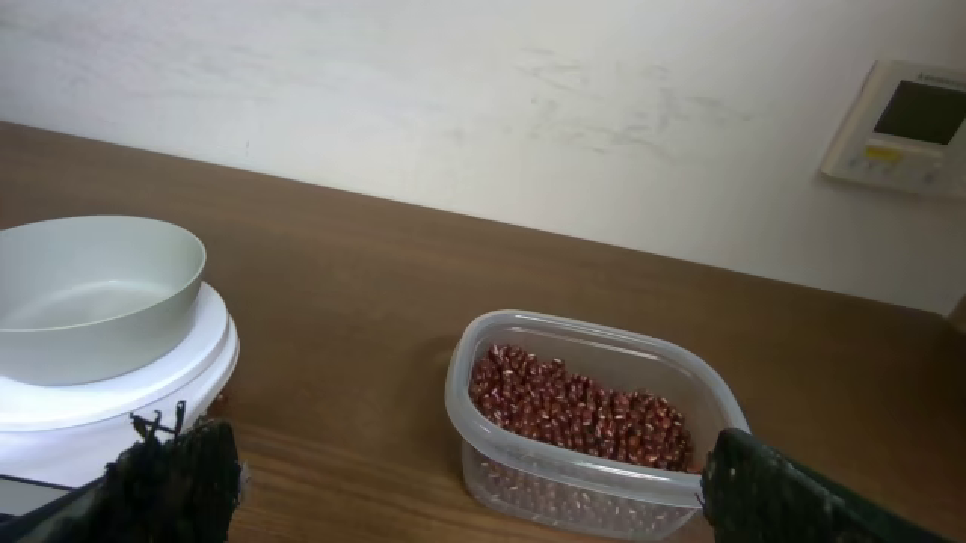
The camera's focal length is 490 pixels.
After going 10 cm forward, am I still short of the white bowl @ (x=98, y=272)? yes
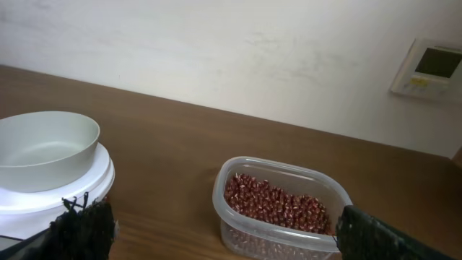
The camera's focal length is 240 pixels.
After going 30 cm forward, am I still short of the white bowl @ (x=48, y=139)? no
